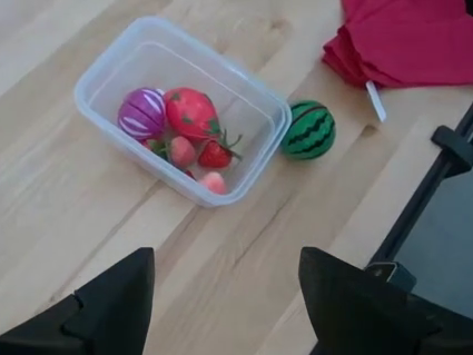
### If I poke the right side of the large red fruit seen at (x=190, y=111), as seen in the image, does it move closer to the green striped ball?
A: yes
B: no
B

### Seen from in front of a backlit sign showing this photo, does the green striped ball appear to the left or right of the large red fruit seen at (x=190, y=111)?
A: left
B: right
B

